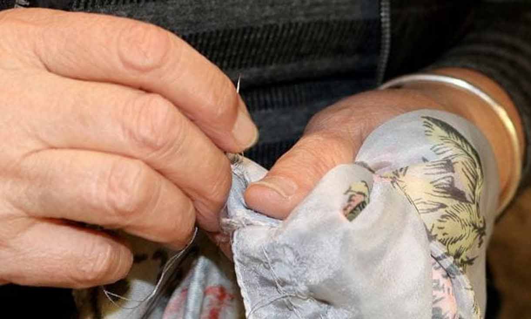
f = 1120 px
**Find the depth of the silver bangle bracelet.
(A) 30.5 inches
(B) 16.8 inches
(C) 9.3 inches
(D) 55.4 inches**
B

